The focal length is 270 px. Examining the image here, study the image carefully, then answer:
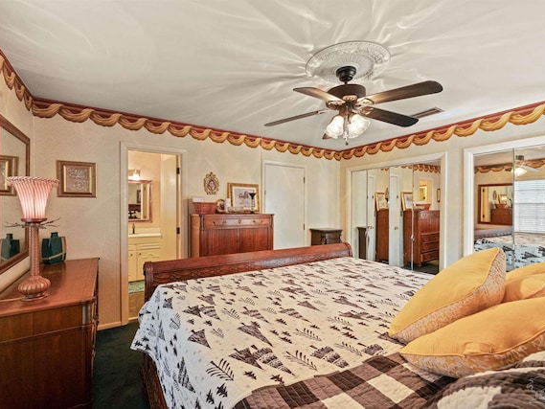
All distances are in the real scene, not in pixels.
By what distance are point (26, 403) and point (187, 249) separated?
2.17 metres

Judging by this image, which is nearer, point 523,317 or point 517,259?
point 523,317

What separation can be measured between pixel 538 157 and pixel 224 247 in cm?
370

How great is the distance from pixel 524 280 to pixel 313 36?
171cm

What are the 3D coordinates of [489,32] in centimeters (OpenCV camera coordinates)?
(136, -108, 169)

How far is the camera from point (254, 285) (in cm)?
206

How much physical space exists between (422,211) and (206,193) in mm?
3228

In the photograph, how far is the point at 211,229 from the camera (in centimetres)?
346

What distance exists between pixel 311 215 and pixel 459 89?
296 centimetres

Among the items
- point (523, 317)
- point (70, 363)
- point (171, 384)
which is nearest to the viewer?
point (523, 317)

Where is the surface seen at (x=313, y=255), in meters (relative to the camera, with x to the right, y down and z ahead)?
(0.45, 0.55, 2.96)

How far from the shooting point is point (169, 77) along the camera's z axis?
230 centimetres

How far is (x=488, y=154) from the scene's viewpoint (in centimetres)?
322

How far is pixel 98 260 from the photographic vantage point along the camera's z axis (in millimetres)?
3005

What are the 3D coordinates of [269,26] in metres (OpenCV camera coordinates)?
(-0.02, -1.09, 1.66)

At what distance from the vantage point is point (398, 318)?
49.1 inches

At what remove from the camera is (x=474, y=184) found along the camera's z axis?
11.0 ft

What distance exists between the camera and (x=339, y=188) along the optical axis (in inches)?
208

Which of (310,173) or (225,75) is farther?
(310,173)

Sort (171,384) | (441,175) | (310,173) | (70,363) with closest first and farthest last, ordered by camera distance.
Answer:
(171,384), (70,363), (441,175), (310,173)

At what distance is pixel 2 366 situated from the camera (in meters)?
1.61

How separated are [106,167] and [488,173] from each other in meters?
4.55

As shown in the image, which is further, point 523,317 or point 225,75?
point 225,75
